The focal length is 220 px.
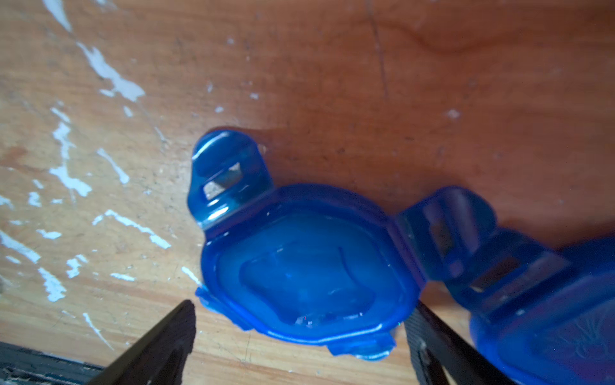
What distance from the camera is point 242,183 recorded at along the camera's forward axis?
74 mm

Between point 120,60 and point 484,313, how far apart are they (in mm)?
151

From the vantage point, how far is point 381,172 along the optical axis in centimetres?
7.0

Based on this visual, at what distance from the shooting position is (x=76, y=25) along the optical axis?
6.2cm

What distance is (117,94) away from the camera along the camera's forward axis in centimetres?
7.0

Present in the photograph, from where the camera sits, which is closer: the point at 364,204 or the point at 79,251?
the point at 364,204

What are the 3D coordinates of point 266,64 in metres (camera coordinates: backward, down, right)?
(-0.060, -0.032, -0.009)

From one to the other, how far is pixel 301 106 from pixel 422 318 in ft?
0.28

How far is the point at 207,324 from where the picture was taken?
133 millimetres

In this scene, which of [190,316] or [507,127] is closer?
[507,127]

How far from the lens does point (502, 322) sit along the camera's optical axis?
8.1 centimetres

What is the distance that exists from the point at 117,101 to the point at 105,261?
0.300ft

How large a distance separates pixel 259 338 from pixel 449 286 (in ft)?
0.36

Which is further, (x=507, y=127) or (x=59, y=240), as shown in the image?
(x=59, y=240)

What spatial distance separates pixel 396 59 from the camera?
55mm

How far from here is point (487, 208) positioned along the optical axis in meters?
0.07

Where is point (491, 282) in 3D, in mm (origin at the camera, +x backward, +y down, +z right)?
(-78, 32, 69)
